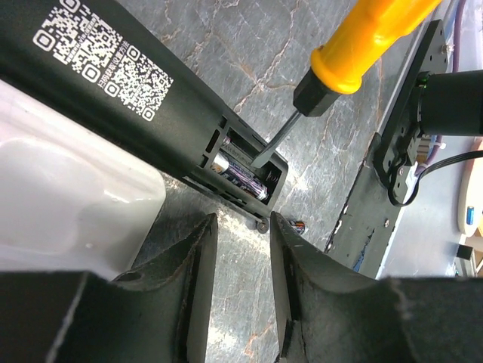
The z-distance from the camera to the orange screwdriver handle is 74mm.
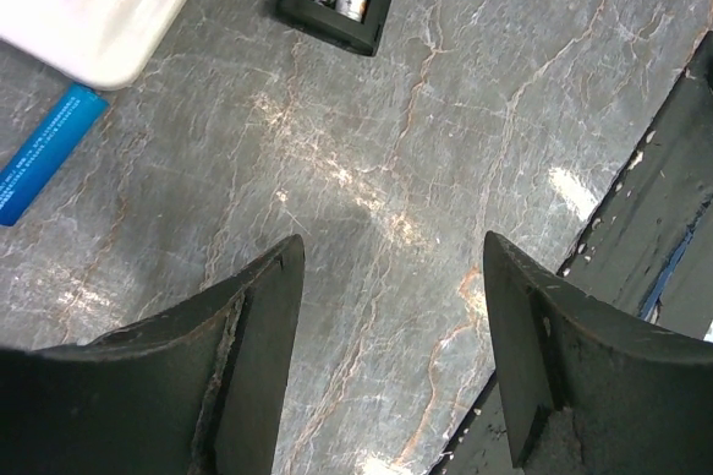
The z-distance from the camera to the blue battery seen at 75,114 is 131mm.
